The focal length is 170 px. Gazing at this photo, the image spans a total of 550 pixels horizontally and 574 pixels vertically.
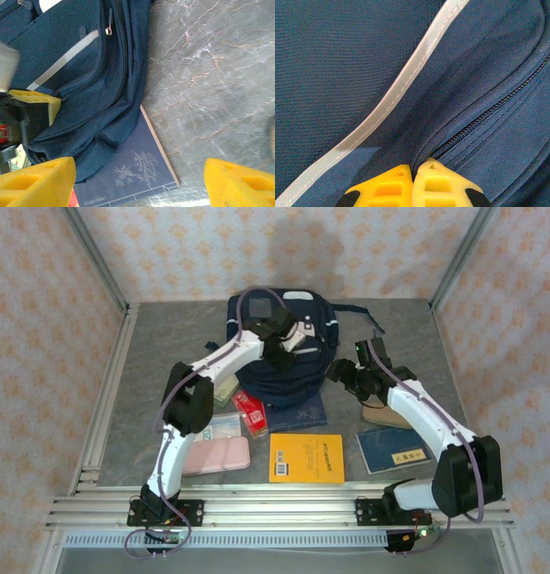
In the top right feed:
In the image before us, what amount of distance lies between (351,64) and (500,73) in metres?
0.080

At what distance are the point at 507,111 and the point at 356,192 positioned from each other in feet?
0.290

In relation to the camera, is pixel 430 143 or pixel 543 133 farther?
pixel 543 133

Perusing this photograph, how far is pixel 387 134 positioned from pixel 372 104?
0.020m

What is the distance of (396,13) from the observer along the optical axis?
0.312 ft

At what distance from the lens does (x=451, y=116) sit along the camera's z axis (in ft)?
0.298

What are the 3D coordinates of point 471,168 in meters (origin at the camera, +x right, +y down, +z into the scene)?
(0.034, 0.038, 0.100)

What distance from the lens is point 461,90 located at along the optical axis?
9.5 cm

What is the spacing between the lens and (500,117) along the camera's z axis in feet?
0.324

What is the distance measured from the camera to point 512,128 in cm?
10.6

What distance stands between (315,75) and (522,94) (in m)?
0.115

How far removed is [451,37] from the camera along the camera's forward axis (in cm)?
9.7

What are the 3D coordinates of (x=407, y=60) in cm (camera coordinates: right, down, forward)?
(-0.3, -2.3, 9.4)

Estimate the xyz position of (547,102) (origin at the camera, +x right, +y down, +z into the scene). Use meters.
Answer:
(0.085, -0.001, 0.109)

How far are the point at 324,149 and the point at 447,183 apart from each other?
0.066 metres

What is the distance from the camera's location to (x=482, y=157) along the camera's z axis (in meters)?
0.102

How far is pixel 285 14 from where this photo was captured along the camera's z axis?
0.087 meters

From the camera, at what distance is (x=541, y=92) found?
0.352 ft

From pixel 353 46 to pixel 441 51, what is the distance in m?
0.048
